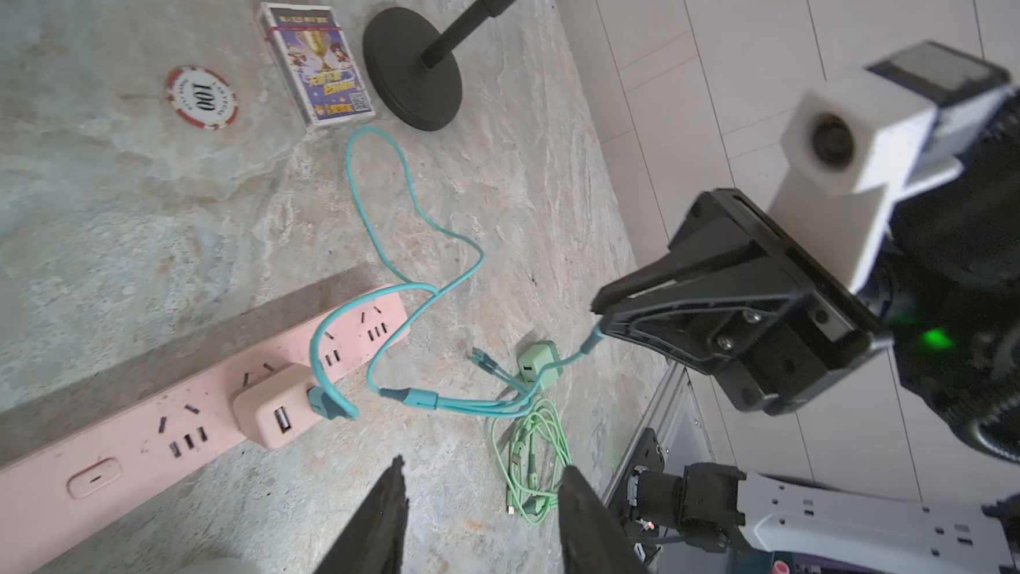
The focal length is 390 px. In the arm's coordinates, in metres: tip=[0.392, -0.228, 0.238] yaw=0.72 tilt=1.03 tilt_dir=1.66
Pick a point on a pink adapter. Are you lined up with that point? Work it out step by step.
Pink adapter: pixel (275, 413)
Going straight down, the gripper lands at: (279, 432)
Error right in the image ≈ -0.003 m
Error up in the image ≈ 0.008 m
Image right, in the arm's axes = (cos(yaw), sin(yaw)) = (cos(0.72), sin(0.72)) = (0.752, 0.659)
Image up, in the arm's axes = (-sin(yaw), cos(yaw)) = (-0.659, 0.752)
Move = error right × image right + error up × image up = -0.003 × (0.752, 0.659) + 0.008 × (-0.659, 0.752) = (-0.008, 0.004) m
Goal = tip + move = (0.392, -0.228) + (-0.008, 0.004) = (0.384, -0.224) m
Distance to move = √((-0.008)² + 0.004²) = 0.009 m
Lined up (within 0.02 m)? 0.009 < 0.02, so yes
